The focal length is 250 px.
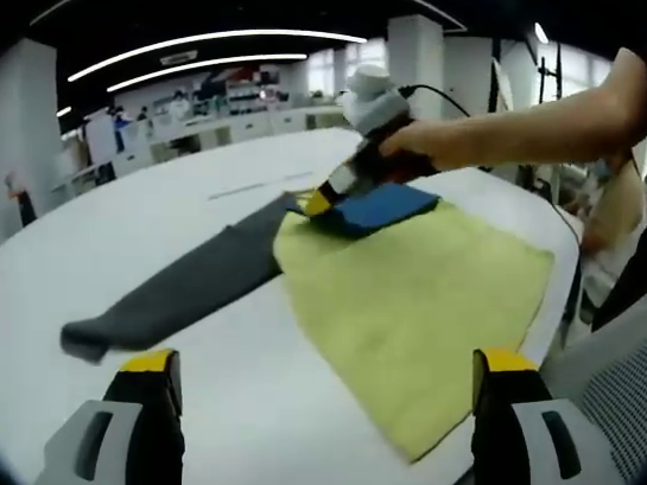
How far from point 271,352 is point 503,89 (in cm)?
102.2

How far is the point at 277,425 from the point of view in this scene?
142 millimetres

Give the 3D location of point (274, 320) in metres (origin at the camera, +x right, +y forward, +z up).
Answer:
(-0.046, 0.227, -0.074)

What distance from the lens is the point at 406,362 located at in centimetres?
18.2

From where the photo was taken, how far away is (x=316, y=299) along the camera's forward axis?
0.812 feet

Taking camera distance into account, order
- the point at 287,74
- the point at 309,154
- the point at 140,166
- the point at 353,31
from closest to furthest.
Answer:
the point at 309,154
the point at 140,166
the point at 353,31
the point at 287,74

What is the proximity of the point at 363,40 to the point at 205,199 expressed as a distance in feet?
20.961

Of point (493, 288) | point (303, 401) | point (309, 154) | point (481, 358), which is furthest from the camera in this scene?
point (309, 154)

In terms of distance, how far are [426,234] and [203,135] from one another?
5.103m

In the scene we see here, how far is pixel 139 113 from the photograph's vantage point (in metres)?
4.503

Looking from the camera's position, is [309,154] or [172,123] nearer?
[309,154]

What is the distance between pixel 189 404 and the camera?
0.147m

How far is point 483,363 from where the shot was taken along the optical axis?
2.98 inches

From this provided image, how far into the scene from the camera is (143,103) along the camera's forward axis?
4447 mm

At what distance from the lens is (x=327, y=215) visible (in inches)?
14.55

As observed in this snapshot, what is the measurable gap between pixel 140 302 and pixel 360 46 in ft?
21.790

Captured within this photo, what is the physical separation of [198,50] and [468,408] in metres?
7.049

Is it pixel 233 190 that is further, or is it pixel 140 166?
pixel 140 166

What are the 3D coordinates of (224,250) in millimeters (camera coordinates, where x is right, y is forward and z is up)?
(-133, 322, -11)

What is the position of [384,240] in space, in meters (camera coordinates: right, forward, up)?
(0.081, 0.331, 0.003)

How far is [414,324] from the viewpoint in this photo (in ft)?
0.705

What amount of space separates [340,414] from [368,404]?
0.073 ft

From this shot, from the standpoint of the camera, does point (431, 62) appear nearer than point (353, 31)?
Yes
